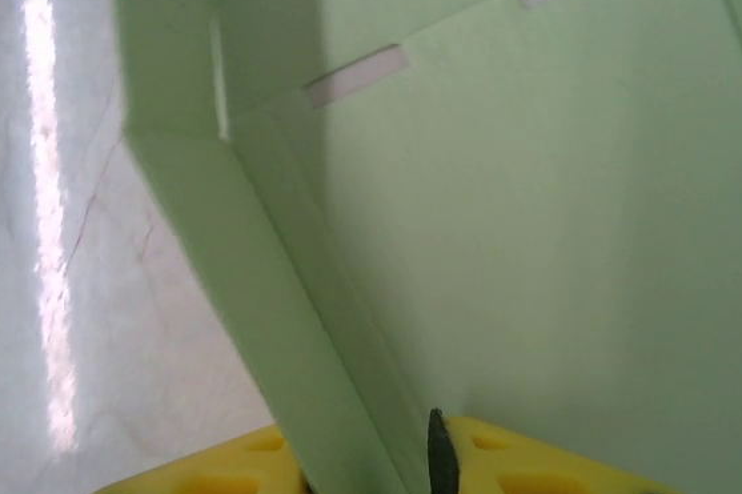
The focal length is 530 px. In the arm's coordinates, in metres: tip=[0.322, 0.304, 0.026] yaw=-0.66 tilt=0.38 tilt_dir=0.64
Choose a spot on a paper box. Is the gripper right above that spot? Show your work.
Paper box: at (550, 233)
Going straight down, the gripper lands at: (377, 436)
Offset right in the picture: about 0.037 m
Offset up in the picture: about 0.036 m
Picture right, in the arm's axes = (cos(yaw), sin(yaw)) = (cos(-0.66), sin(-0.66)) = (0.790, -0.613)
Picture up, in the arm's axes = (-sin(yaw), cos(yaw)) = (0.613, 0.790)
Move = offset right * picture right + offset up * picture up = 0.037 * (0.790, -0.613) + 0.036 * (0.613, 0.790) = (0.051, 0.006) m
Target = tip + move = (0.322, 0.304) + (0.051, 0.006) = (0.373, 0.310) m
Length of the move = sqrt(0.051^2 + 0.006^2) = 0.051 m
Lined up (within 0.02 m)? 0.051 >= 0.02, so no
